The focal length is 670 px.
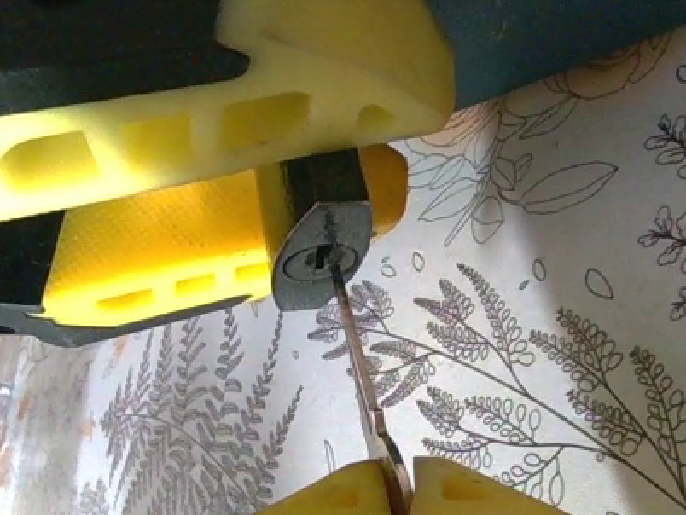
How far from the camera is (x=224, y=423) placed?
200 mm

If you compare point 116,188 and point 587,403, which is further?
point 587,403

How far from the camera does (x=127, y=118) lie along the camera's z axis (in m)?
0.068

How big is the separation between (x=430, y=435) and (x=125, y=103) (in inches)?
3.48

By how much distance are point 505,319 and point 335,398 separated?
0.053 metres

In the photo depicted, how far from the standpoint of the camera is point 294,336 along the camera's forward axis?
18.2cm

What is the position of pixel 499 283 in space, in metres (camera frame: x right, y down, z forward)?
(0.030, 0.005, 0.125)

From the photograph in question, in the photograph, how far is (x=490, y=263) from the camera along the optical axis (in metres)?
0.128

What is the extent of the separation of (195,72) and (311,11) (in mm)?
16

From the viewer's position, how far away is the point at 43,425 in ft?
1.233

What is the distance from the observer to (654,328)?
9.6cm

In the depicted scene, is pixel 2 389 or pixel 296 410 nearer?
pixel 296 410

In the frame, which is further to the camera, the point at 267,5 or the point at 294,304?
the point at 294,304

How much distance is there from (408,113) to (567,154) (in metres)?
0.047

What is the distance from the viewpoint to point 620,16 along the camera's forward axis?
0.105m

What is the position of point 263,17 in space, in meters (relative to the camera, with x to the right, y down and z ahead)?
(-0.008, -0.025, 0.068)

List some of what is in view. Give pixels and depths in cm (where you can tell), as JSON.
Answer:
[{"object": "small dark grey metal padlock", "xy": [319, 246], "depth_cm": 9.3}, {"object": "thin flat metal key", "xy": [362, 374]}]

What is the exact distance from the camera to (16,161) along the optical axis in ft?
0.233
